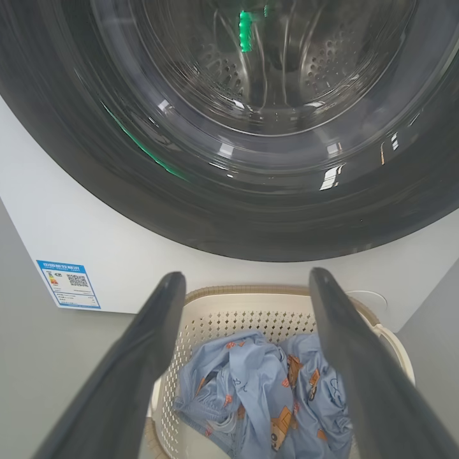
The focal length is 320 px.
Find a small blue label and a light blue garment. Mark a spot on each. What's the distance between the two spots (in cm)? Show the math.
Small blue label: at (65, 275), depth ≈ 44.1 cm
Light blue garment: at (234, 370), depth ≈ 36.1 cm
Offset across the image ≈ 26.1 cm
Depth offset = 44.1 − 36.1 = 8.0 cm
Straight-line distance = √(offset across the image² + depth offset²) = √(26.1² + 8.0²) = 27.3 cm
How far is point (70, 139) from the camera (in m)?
0.274
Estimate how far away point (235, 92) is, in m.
0.314
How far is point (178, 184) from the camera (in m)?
0.309
